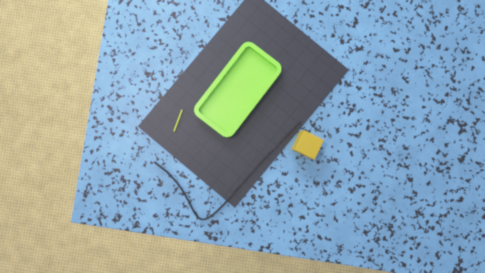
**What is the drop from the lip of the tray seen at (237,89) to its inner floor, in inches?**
0.4

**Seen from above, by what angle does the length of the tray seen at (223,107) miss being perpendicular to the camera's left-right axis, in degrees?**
39

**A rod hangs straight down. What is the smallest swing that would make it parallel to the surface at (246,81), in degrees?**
90

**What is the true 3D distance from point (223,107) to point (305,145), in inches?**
7.1

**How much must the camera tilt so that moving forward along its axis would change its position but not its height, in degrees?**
89

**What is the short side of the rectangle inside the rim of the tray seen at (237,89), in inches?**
3.1

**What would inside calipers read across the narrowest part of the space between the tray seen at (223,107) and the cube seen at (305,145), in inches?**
4.2

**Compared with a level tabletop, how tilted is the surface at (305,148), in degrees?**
0

